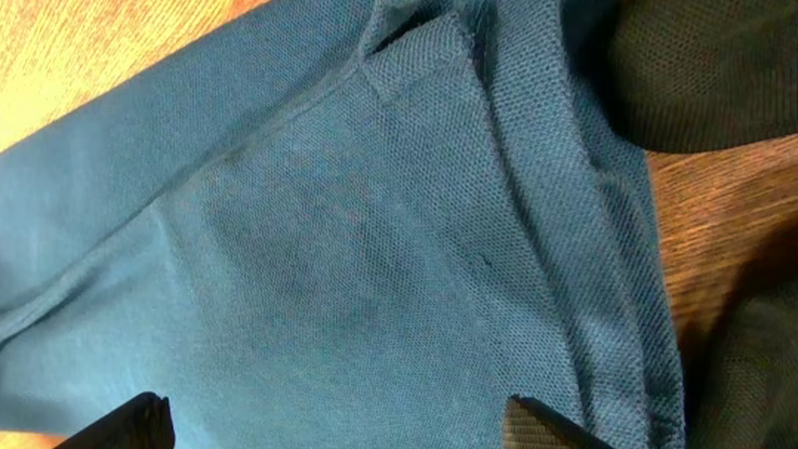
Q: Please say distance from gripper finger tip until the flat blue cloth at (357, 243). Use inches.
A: 2.5in
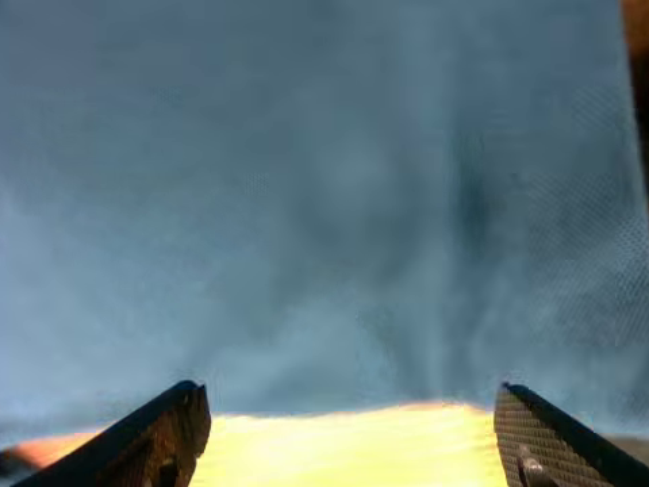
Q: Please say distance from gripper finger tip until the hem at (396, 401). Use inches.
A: 4.1in
